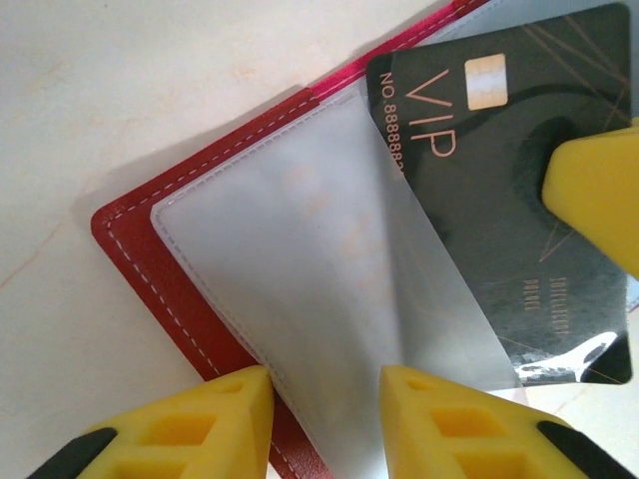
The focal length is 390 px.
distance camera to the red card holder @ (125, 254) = 86 millimetres
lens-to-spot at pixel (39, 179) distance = 82 millimetres
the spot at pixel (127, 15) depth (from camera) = 84 millimetres
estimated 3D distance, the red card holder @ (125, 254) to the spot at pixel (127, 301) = 11 millimetres
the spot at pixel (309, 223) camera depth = 92 millimetres
